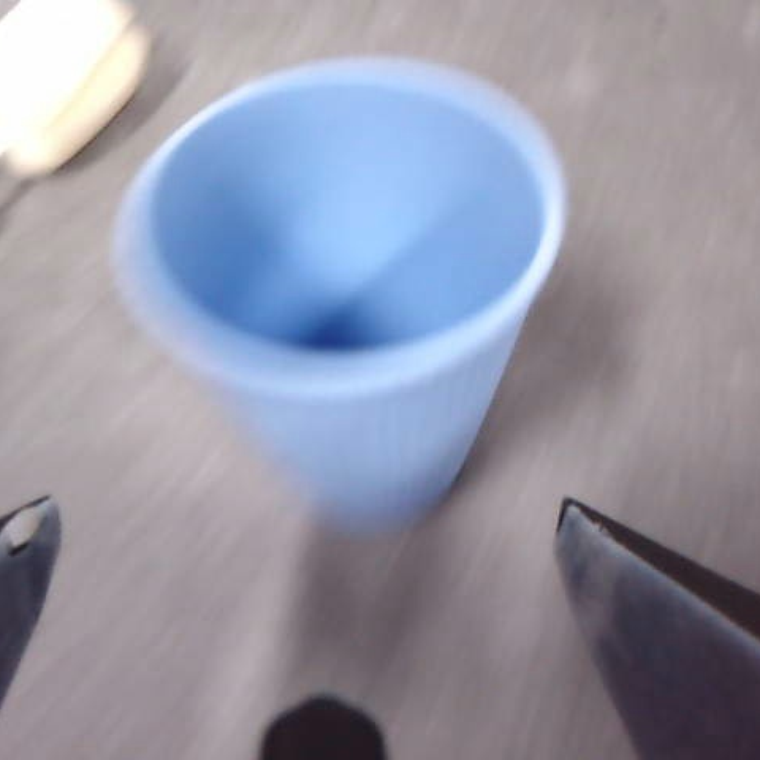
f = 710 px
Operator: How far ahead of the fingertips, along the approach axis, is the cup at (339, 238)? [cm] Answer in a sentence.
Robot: The approach-axis offset between the TCP and the cup at (339, 238) is 6.8 cm.
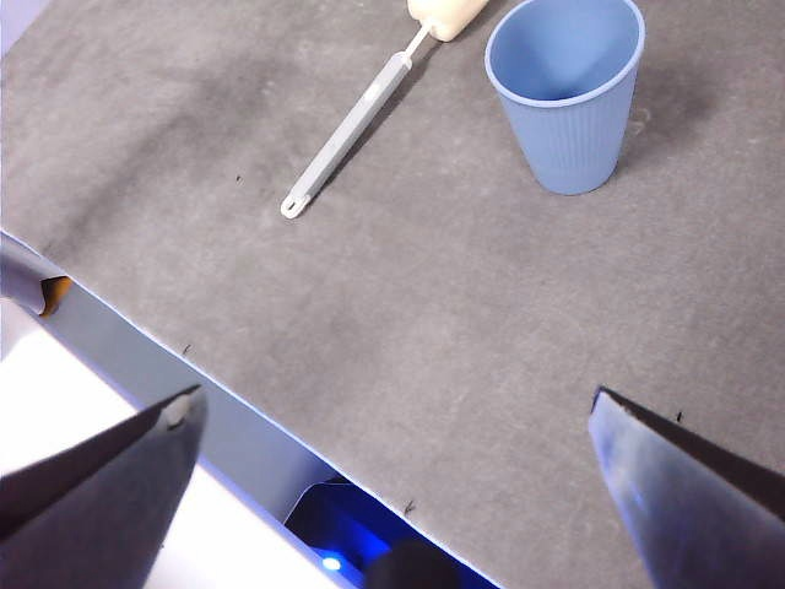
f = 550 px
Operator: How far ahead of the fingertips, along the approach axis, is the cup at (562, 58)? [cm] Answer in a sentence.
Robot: The approach-axis offset between the TCP and the cup at (562, 58) is 23.7 cm.
